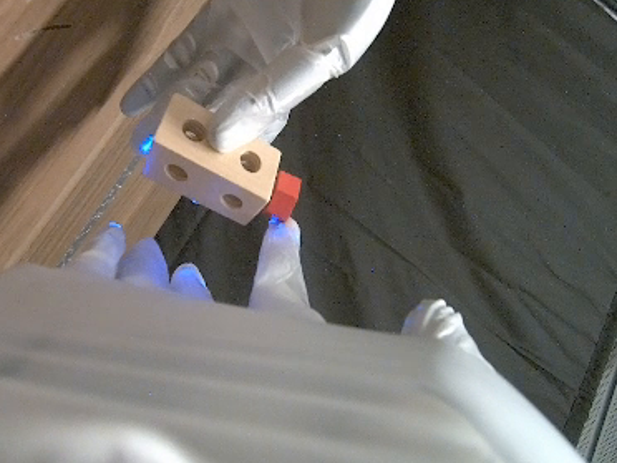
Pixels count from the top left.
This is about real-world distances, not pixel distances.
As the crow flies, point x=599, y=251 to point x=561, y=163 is 181 millimeters.
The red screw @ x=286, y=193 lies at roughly 187 millimeters from the camera.
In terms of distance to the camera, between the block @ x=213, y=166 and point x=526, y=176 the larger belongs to point x=526, y=176.
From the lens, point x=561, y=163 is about 898 millimeters away.
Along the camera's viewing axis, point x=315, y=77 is 187 millimeters out.
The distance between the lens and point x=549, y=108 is 916 millimeters.
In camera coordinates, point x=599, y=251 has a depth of 883 millimeters.
